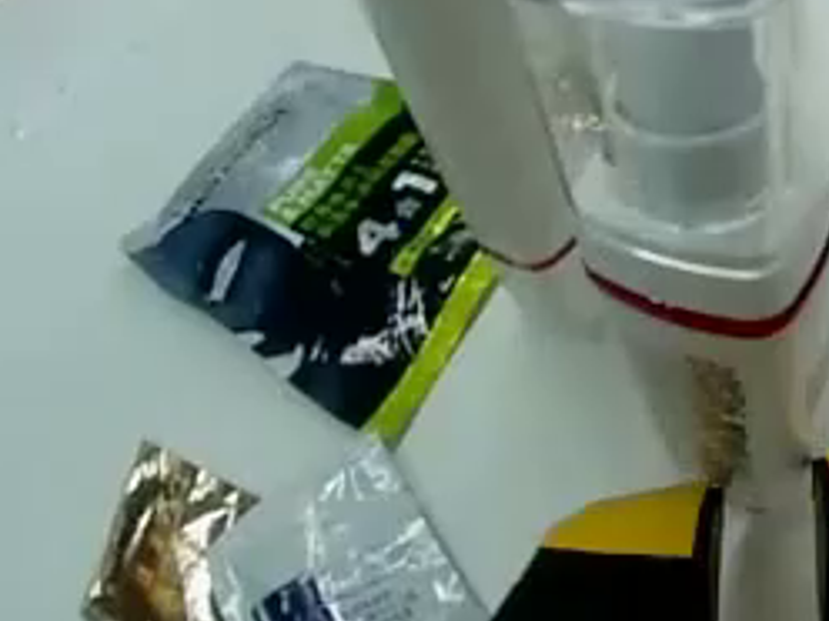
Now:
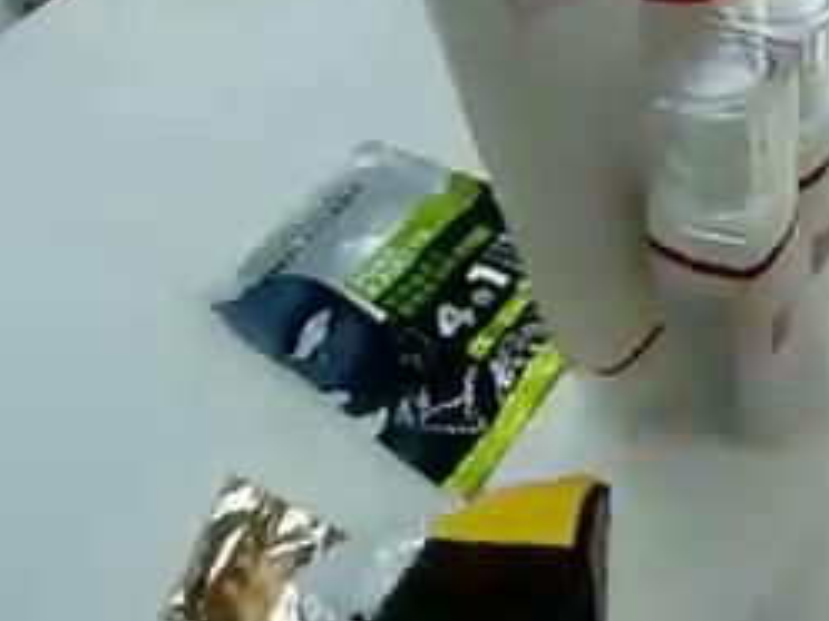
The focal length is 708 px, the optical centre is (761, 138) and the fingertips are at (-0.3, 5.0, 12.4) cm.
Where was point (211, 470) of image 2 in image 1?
[129, 442]
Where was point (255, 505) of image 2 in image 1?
[167, 474]
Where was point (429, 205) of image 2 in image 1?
[354, 118]
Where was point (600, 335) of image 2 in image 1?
[524, 219]
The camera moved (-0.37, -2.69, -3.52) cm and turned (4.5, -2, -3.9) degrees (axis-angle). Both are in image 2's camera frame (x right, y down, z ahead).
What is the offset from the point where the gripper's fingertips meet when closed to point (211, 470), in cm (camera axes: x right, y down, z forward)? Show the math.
In image 1: (129, 442)
Lens distortion: too large to triangulate
Depth ≈ 16.9 cm
Right of the camera ≈ -19.1 cm
Down from the camera ≈ 11.6 cm
From the fingertips = (right, down, depth) − fingertips = (-19.1, 11.6, 16.9) − (-0.3, 5.0, 12.4) = (-18.8, 6.6, 4.5) cm
Between the fingers? no
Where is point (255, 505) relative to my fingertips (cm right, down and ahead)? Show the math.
In image 1: (167, 474)
Lens distortion: too large to triangulate
Depth ≈ 16.2 cm
Right of the camera ≈ -16.4 cm
Down from the camera ≈ 11.9 cm
From the fingertips = (right, down, depth) − fingertips = (-16.4, 11.9, 16.2) − (-0.3, 5.0, 12.4) = (-16.1, 6.9, 3.8) cm
Between the fingers? no
